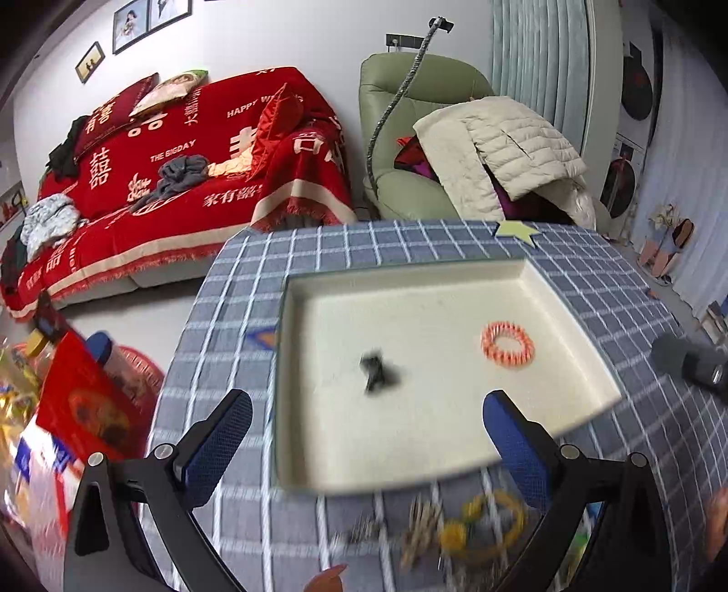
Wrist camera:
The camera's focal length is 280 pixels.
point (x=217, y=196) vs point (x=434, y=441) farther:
point (x=217, y=196)
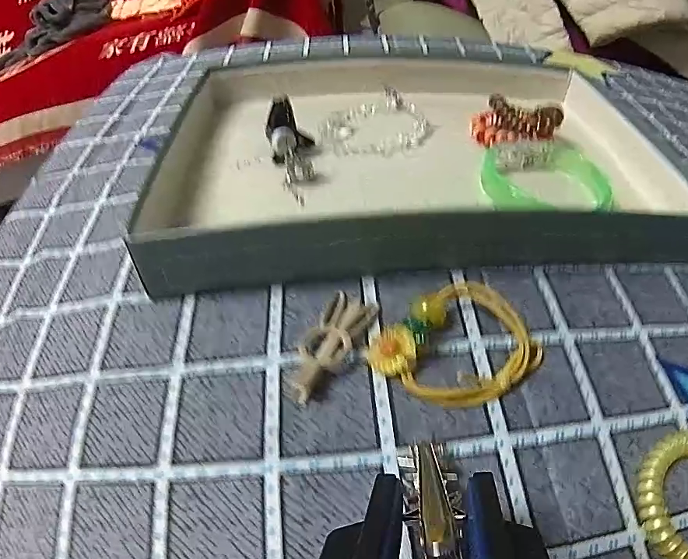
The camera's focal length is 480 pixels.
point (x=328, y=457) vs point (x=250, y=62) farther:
point (x=250, y=62)
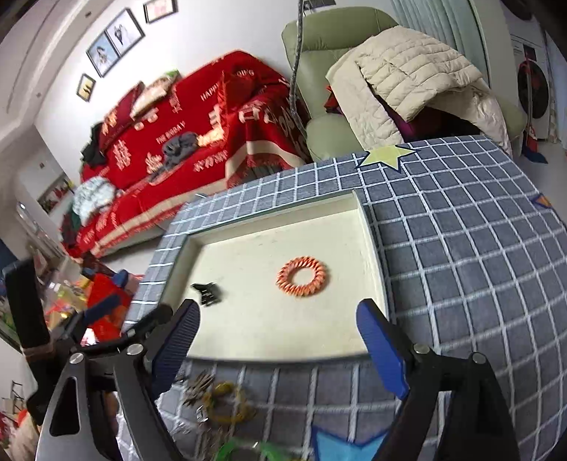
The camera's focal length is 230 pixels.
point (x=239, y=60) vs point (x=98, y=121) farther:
point (x=98, y=121)
